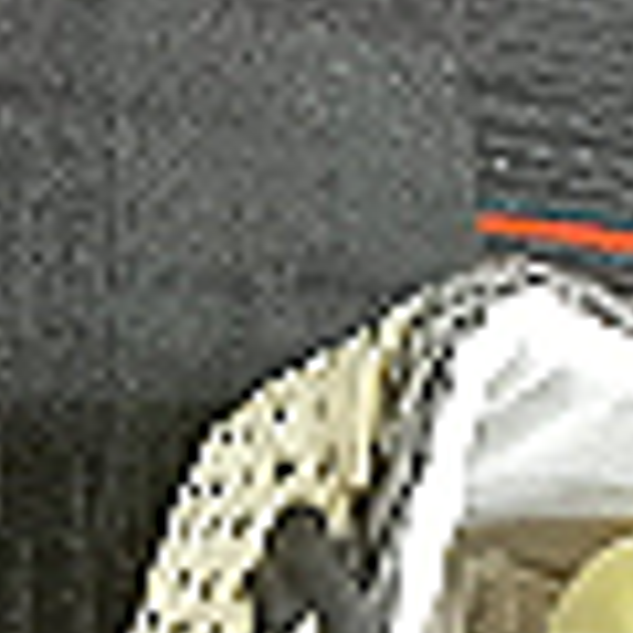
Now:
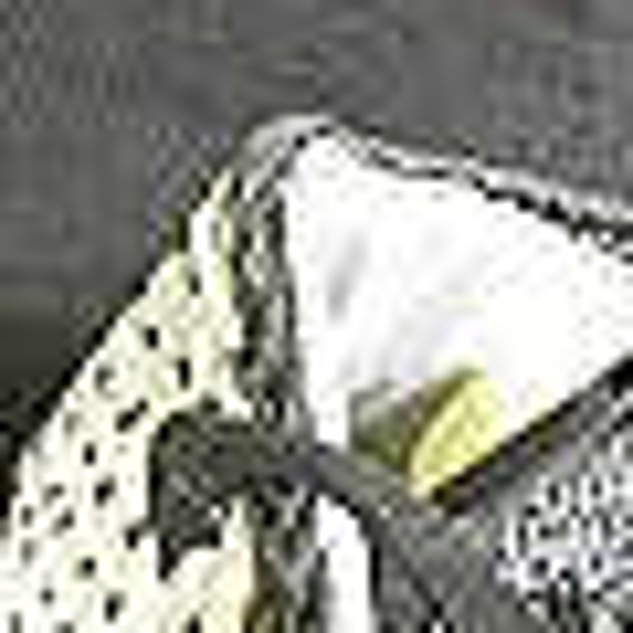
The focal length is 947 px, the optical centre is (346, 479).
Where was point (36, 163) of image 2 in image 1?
[193, 119]
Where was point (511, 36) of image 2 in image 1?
out of view
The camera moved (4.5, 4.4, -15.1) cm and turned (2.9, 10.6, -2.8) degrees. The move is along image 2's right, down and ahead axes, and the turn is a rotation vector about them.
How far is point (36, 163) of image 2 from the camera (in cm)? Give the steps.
Same point in image 1: (193, 119)
Lens distortion: small
Without the rotation = (193, 119) rotated by (-2.9, -10.6, 2.8) degrees = (28, 146)
Parallax in y = 146 − 163 = -17 px
Pixels from centre = 146 − 479 = -333 px
Depth = (focal length × move down − pixels from centre × move ahead) ÷ parallax = (947 × 4.4 − (-333) × (-15.1)) ÷ (-17) = (4166.8 − 5028.3) ÷ (-17) = -861.5 ÷ (-17) = 50.7 cm
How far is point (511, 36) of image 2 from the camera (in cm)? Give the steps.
Same point in image 1: out of view, so can't triangulate
Depth by eye ≈ 77.9 cm
